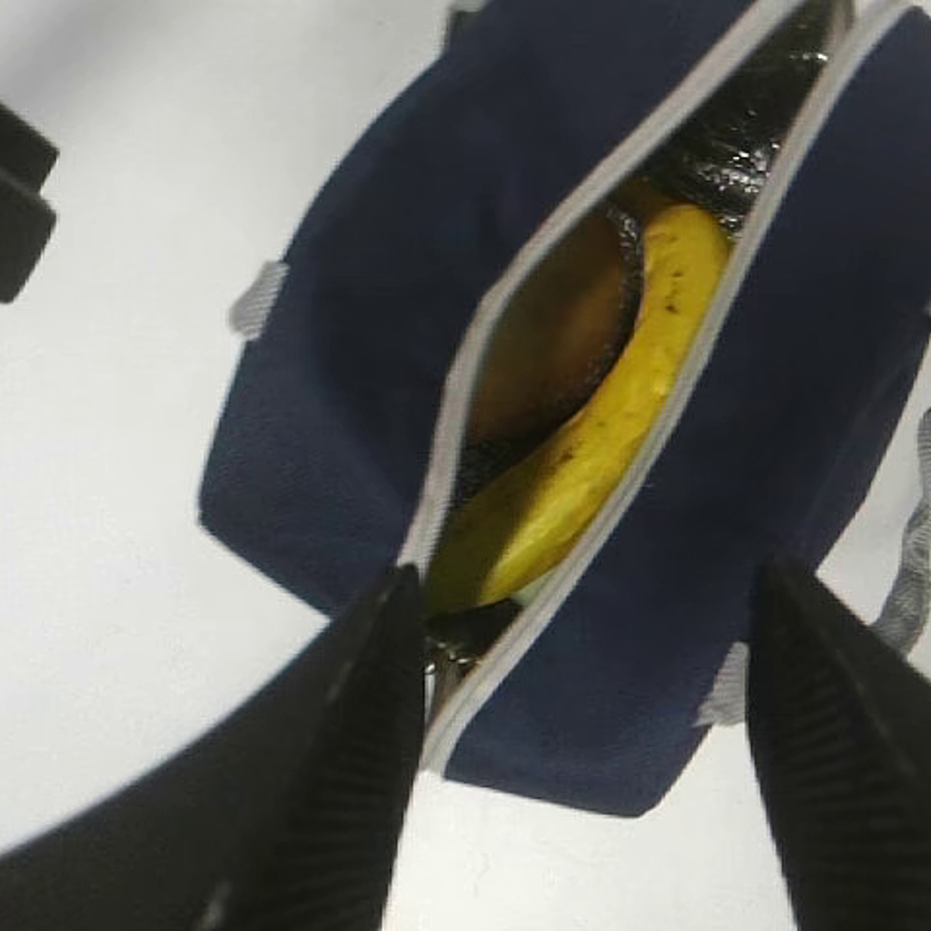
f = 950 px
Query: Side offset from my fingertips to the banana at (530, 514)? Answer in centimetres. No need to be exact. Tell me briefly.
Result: About 1 centimetre to the left.
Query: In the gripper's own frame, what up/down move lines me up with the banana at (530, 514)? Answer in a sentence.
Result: Shift 3.7 centimetres down.
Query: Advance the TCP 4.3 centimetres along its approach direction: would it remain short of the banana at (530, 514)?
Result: yes
